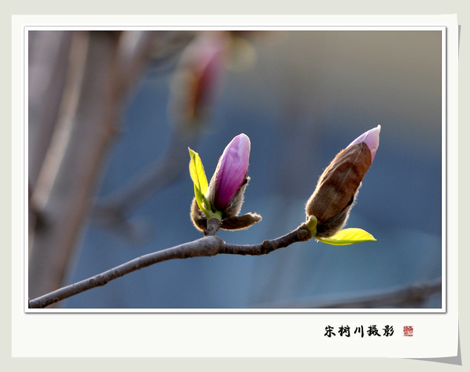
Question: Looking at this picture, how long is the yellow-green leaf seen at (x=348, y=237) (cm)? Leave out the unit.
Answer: 2.4

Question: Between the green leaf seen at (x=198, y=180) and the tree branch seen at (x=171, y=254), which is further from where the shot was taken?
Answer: green leaf

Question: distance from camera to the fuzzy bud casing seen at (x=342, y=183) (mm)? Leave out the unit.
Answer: 345

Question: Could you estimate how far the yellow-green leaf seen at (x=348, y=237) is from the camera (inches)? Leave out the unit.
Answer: 14.0

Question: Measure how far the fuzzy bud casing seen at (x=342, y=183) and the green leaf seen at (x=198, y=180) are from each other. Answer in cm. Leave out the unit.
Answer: 6.5

